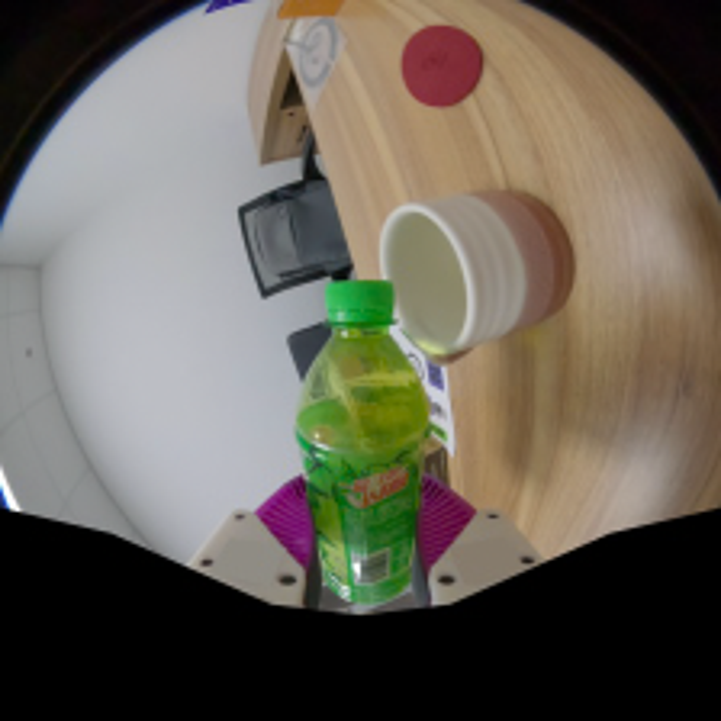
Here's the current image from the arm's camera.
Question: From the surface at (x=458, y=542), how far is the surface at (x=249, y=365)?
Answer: Approximately 1.54 m.

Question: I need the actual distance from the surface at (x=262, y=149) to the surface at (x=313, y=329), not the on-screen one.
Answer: Approximately 0.82 m.

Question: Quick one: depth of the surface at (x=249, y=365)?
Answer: Approximately 1.47 m.

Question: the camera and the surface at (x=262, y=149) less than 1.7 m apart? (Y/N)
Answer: Y.

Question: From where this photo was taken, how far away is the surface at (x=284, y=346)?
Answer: Approximately 1.52 m.

